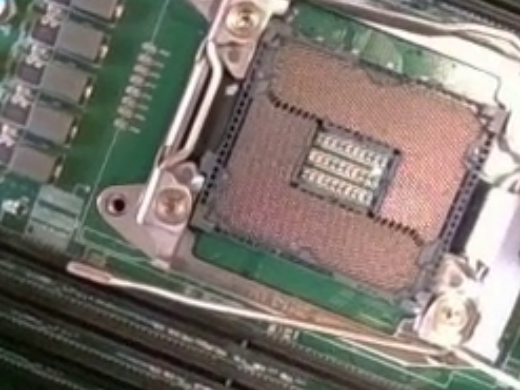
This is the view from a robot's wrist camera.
For a two-finger grasp, how wide is the empty processor socket near 361,161?
Options: 31 millimeters | 58 millimeters
Answer: 58 millimeters
